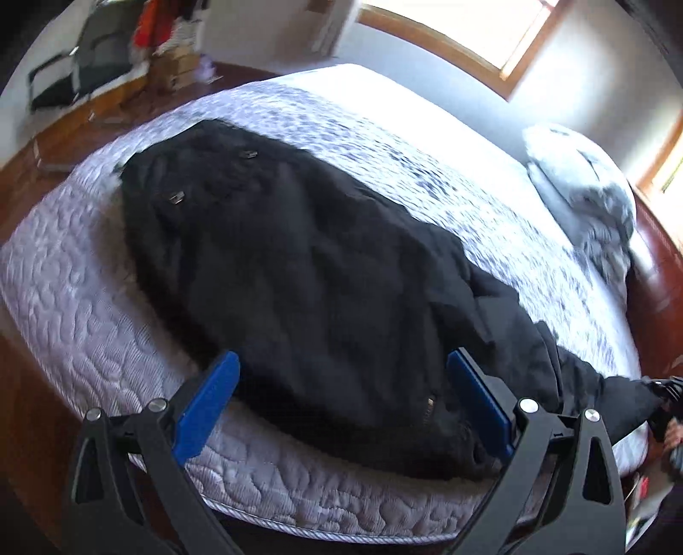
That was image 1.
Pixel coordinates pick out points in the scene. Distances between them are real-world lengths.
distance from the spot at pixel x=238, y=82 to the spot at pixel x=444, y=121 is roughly 72.0 inches
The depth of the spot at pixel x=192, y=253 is 6.2 inches.
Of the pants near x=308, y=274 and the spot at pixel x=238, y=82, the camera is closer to the pants near x=308, y=274.
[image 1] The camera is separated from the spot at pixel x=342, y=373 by 5.9 inches.
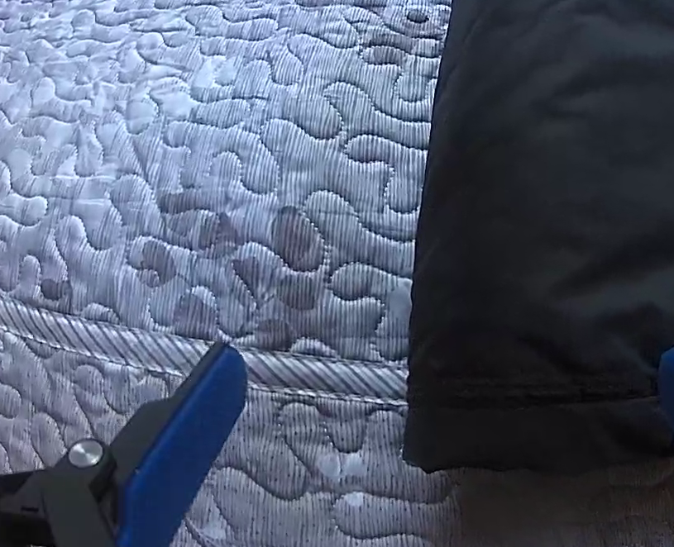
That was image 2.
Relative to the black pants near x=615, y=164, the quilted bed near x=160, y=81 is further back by 5.1 inches.
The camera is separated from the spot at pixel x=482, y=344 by 5.7 inches.
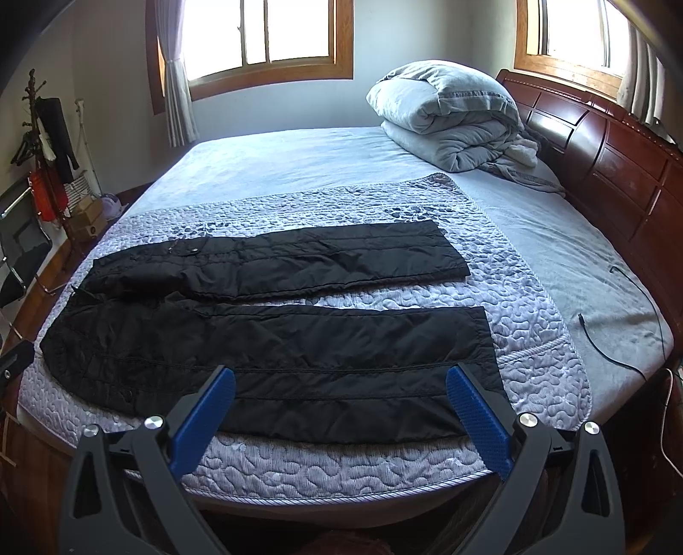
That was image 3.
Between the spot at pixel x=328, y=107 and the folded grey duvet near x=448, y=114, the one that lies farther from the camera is the spot at pixel x=328, y=107.
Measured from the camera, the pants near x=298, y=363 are 13.7 inches away.
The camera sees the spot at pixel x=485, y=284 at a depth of 17.8 inches.
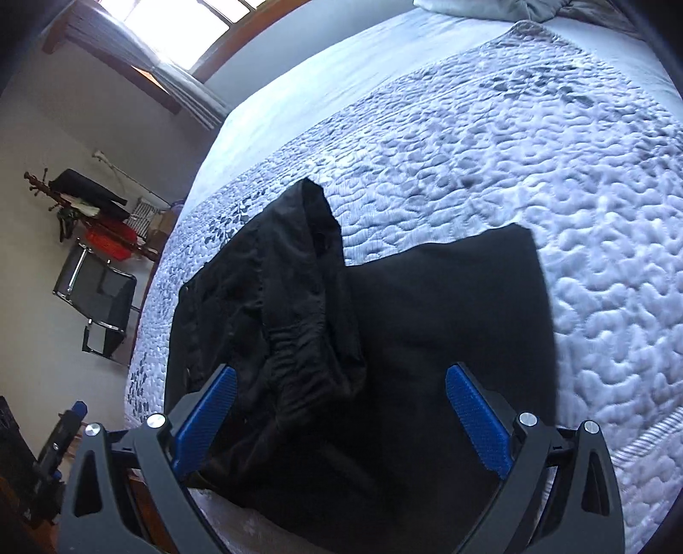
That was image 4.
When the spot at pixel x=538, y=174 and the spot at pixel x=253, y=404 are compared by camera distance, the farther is the spot at pixel x=538, y=174.
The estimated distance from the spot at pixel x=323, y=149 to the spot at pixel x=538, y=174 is 13.9 inches.
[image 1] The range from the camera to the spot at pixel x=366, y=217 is 8.3 inches.
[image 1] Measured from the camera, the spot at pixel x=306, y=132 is 15.7 inches away.
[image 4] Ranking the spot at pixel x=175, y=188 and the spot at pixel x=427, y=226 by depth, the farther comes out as the spot at pixel x=175, y=188.
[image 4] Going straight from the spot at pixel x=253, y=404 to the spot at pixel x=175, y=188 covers 112.1 inches.
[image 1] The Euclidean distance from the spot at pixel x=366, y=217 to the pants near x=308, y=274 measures 2.8 inches.
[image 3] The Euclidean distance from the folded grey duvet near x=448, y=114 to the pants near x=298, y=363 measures 42.4 inches.
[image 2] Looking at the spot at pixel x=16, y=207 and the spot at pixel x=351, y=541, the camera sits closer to the spot at pixel x=351, y=541.
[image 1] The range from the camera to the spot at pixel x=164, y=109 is 45.1 inches.
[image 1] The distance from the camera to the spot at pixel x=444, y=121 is 39.4 inches.
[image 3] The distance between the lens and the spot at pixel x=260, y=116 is 66.3 inches.
